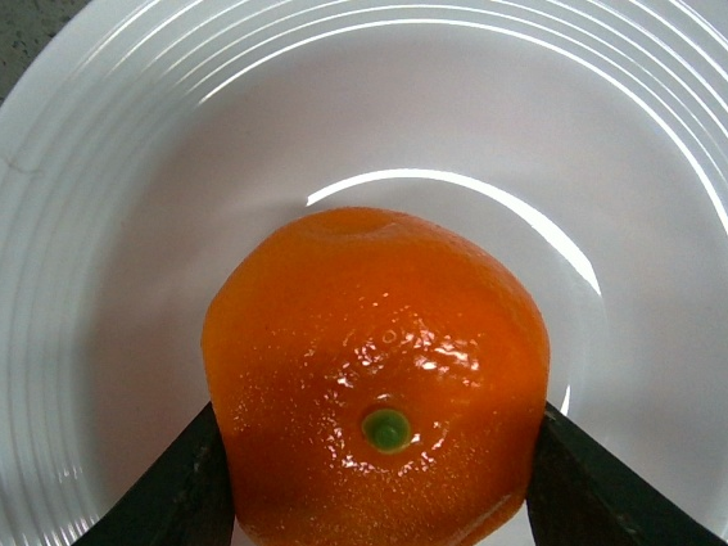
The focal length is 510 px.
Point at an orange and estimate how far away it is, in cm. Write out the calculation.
Location: (375, 352)
Edges: (214, 402), (547, 368)
Apparent size = √((547 − 214)² + (402 − 368)²) = 335 px
Actual size ≈ 5.6 cm
Distance = focal length × actual size / apparent size = 510 × 5.6 / 335 = 8.5 cm
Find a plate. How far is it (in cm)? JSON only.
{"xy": [559, 131], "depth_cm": 13.0}
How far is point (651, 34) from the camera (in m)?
0.115
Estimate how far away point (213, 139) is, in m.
0.116
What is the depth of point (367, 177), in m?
0.135
